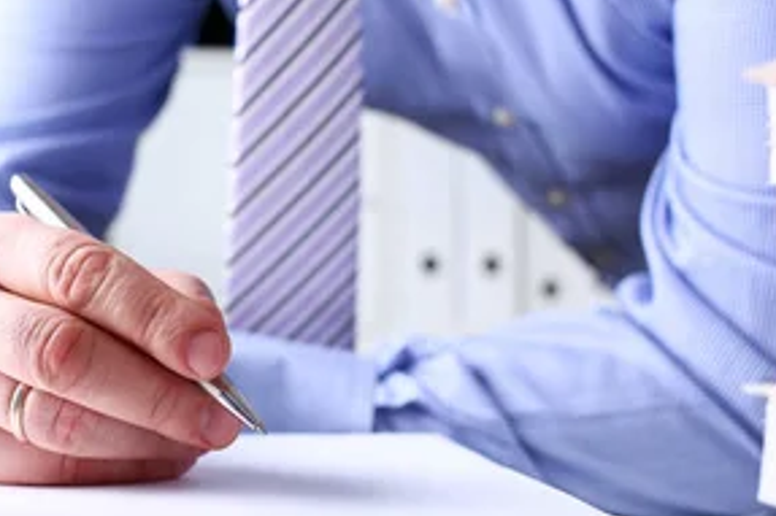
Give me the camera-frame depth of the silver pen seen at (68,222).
The camera is 0.589 m from the silver pen seen at (68,222).
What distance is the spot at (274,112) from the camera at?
Roughly 0.782 m.
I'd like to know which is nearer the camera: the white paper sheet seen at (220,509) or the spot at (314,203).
I'd say the white paper sheet seen at (220,509).
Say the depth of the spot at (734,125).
Close to 0.727 m.
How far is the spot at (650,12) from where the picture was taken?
Depth: 0.829 m.
